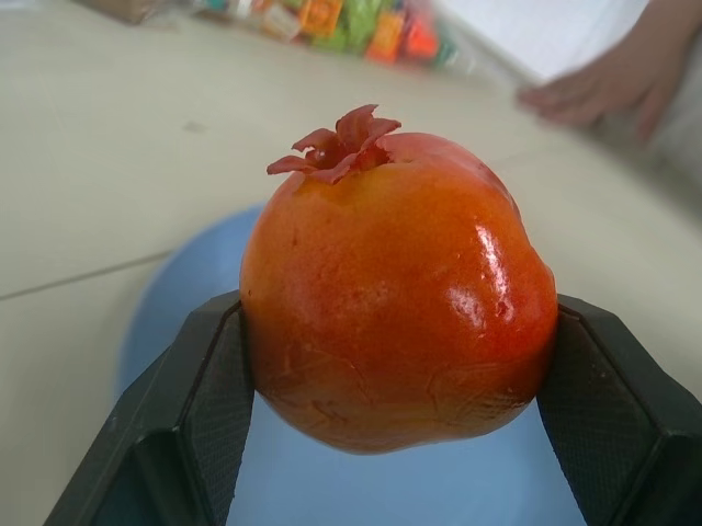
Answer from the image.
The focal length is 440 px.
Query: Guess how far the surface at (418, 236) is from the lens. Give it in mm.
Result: Around 73 millimetres.
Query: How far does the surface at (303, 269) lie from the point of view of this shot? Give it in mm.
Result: Around 76 millimetres.
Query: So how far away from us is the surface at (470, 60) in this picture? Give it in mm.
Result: Around 511 millimetres.
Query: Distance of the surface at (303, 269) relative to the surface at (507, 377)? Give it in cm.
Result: Around 4.1 centimetres.
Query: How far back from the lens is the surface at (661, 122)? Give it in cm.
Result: Around 53.8 centimetres.
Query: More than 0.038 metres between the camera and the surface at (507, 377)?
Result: Yes.
